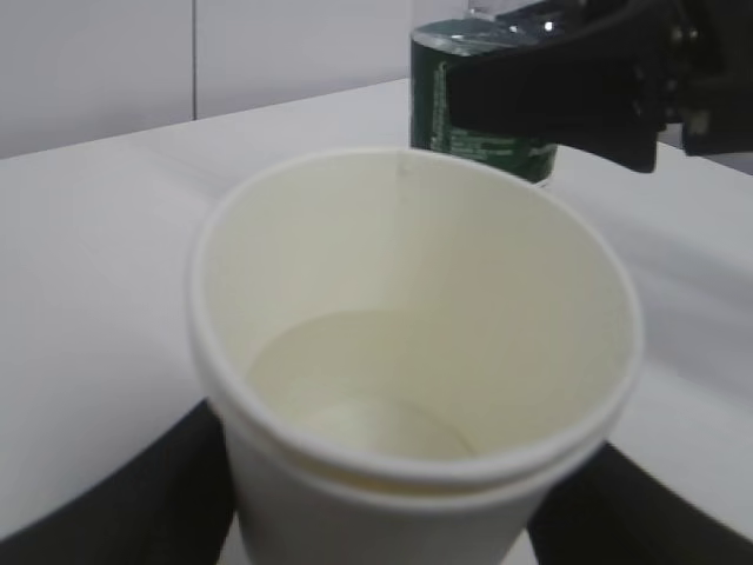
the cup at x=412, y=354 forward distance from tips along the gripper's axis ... 0.8 in
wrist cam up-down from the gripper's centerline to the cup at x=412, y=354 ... 0.1 in up
